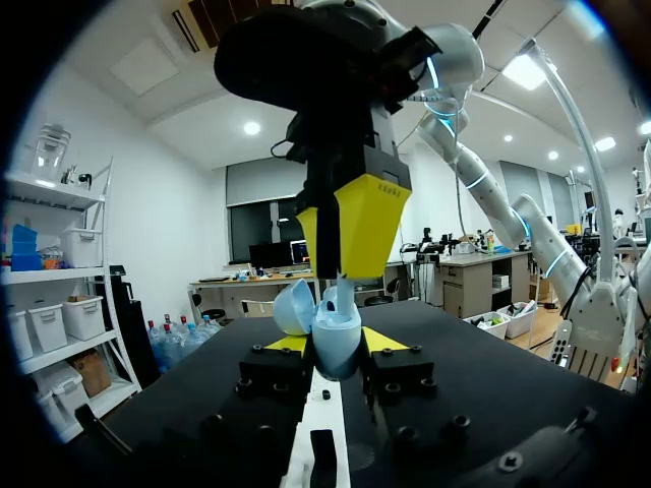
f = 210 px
From this vantage point, how far off is the pale blue case @ (335,327)?
=> 9 cm
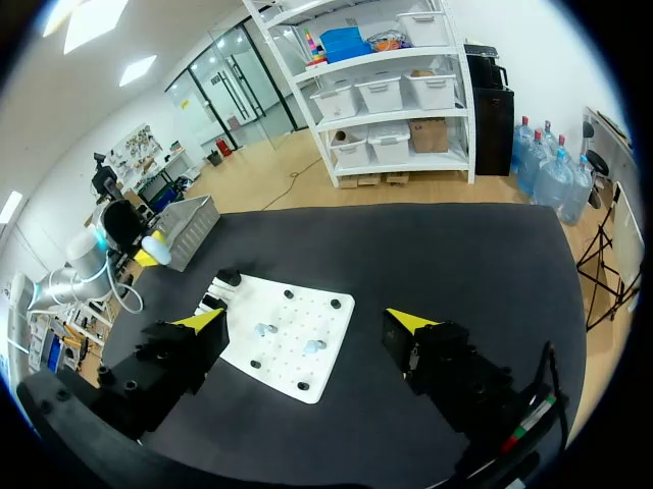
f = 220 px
From this vantage point, how far off is the board @ (291,351)?
=> 26 cm
